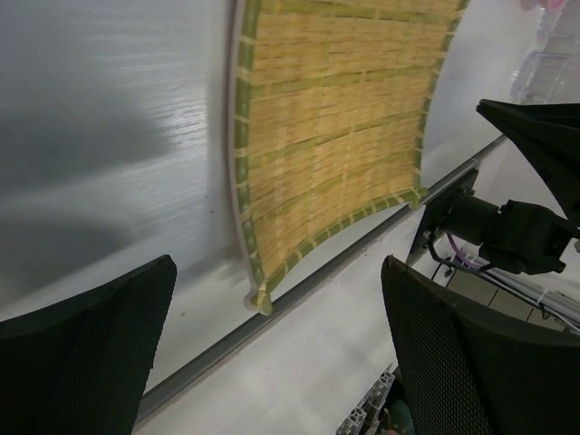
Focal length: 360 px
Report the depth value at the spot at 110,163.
Around 12.9 cm.
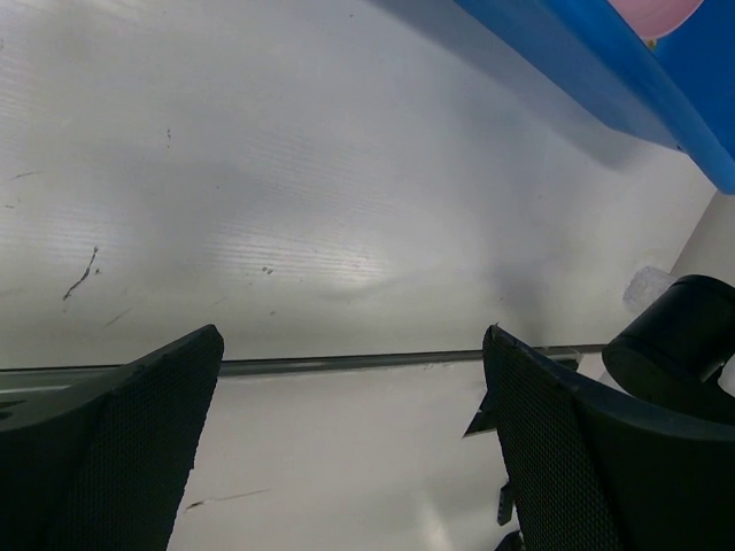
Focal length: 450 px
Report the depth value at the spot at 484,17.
Around 31.6 cm.
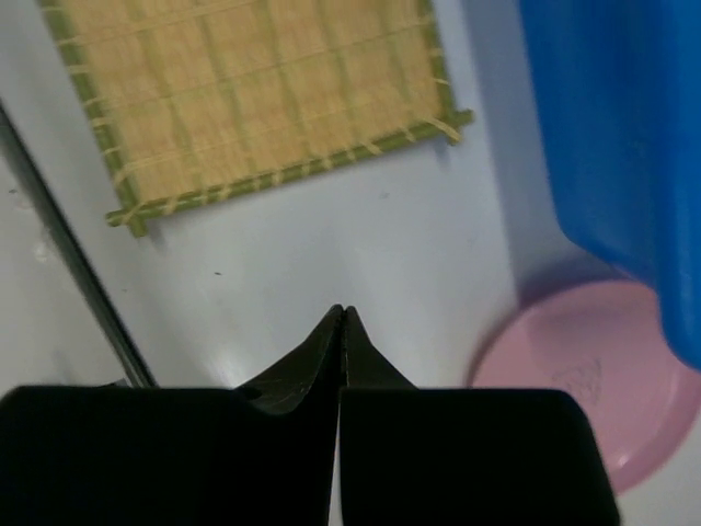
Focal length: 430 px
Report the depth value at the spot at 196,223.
Around 27.7 cm.
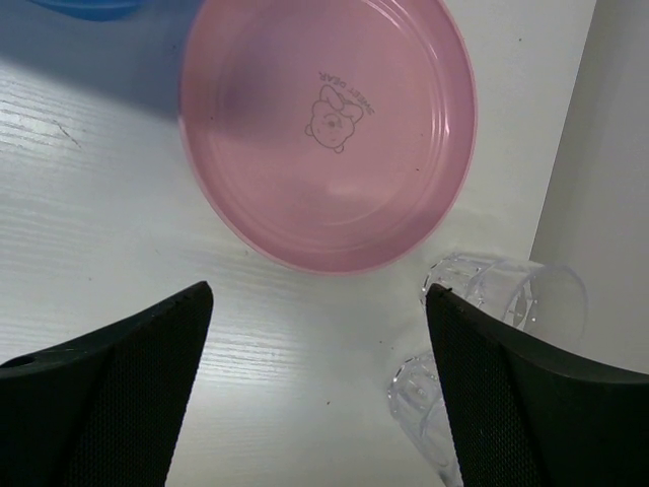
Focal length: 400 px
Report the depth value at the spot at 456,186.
Around 28.4 cm.
